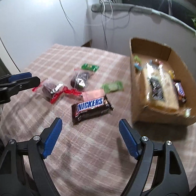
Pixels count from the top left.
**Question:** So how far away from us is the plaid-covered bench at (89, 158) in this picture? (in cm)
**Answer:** 12.8 cm

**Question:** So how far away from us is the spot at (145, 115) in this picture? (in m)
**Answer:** 0.120 m

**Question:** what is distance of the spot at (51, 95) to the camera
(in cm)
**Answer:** 17.4 cm

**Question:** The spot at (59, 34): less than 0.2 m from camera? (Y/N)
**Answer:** N

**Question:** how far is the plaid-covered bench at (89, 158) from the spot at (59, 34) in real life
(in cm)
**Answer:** 56.7 cm

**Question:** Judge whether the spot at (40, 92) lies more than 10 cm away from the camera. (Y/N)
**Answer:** Y

